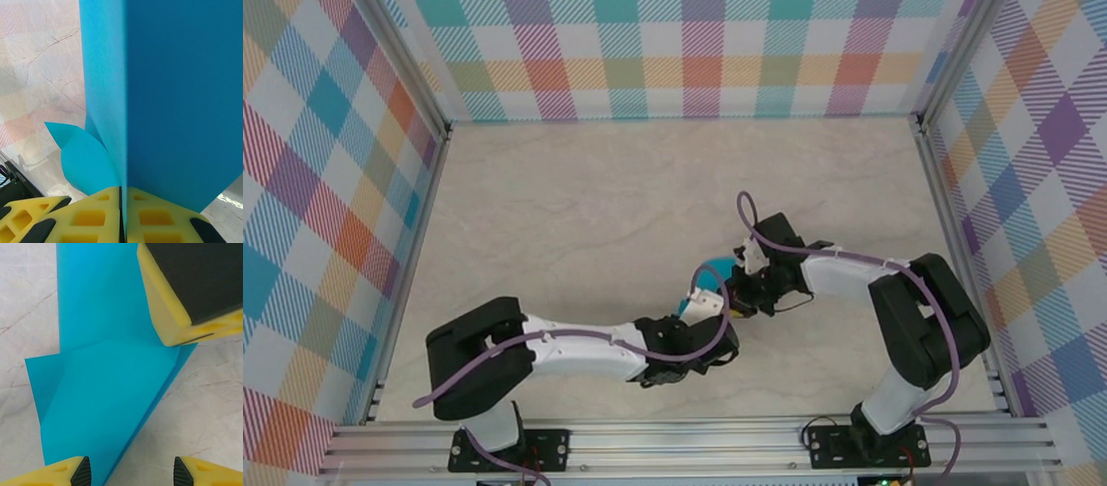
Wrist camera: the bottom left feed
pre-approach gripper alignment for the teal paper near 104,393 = left: 1.5 centimetres, then up: 0.8 centimetres
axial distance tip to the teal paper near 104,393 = 4.9 centimetres
